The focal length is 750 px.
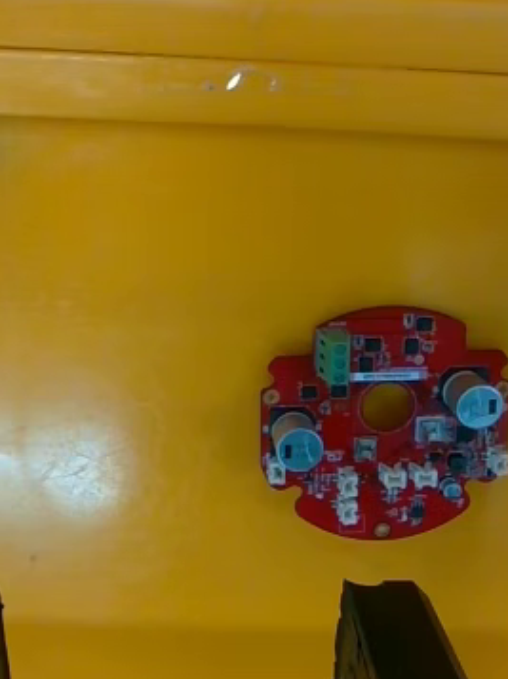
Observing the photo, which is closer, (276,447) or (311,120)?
(311,120)

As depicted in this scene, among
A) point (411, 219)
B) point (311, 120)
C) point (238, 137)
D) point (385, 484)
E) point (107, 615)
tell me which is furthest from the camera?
point (107, 615)

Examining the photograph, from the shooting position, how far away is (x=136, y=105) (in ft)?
0.542

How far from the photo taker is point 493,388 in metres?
0.266

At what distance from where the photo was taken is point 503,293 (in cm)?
27.1

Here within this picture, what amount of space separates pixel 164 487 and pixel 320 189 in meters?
0.130

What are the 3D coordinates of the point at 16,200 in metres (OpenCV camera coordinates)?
(-0.077, -0.045, 0.234)

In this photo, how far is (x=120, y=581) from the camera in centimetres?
31.4

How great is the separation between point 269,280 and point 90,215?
65 millimetres

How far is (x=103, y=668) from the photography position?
33.6cm

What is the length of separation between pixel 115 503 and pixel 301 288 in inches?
4.45

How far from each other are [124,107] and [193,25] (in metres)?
0.024

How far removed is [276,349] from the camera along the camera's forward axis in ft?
0.890

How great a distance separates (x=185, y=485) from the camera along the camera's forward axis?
0.295 m

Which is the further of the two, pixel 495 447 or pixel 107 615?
pixel 107 615

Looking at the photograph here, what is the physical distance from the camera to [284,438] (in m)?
0.260

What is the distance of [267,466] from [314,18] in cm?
16.5

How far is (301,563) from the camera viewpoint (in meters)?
0.319

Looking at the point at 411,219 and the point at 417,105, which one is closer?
the point at 417,105

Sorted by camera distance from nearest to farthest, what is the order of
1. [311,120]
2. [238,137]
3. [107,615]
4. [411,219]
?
[311,120]
[238,137]
[411,219]
[107,615]

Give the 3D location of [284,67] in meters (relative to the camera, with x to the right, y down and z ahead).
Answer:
(0.007, -0.061, 0.165)

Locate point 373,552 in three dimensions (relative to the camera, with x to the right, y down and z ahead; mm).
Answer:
(48, 85, 320)
